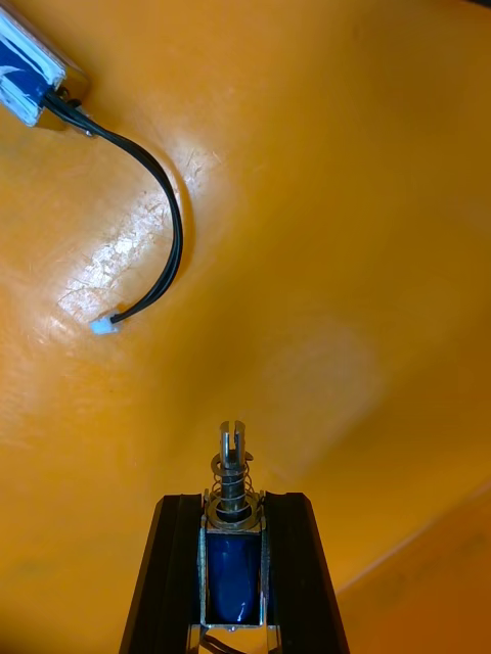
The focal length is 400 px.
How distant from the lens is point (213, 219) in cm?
10.8

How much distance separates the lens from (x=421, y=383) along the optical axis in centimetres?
12.5

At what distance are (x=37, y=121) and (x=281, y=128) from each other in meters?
0.057

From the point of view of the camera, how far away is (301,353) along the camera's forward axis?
0.398 ft

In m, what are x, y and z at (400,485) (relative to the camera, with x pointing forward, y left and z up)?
(0.139, -0.057, -0.059)

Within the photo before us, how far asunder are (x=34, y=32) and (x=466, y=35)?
0.098 meters

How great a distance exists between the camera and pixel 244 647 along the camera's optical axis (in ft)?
0.552

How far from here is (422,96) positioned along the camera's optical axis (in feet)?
0.318

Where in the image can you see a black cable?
[178, 234]

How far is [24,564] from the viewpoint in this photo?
15.4 centimetres

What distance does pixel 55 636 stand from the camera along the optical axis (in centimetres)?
16.8

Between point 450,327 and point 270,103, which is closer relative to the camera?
point 270,103

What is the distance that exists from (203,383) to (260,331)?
2.5cm

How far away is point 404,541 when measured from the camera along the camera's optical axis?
0.147 m

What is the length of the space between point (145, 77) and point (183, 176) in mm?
24

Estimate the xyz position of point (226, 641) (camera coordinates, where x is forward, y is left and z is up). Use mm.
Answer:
(168, 4, -137)

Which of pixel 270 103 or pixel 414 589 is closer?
pixel 270 103
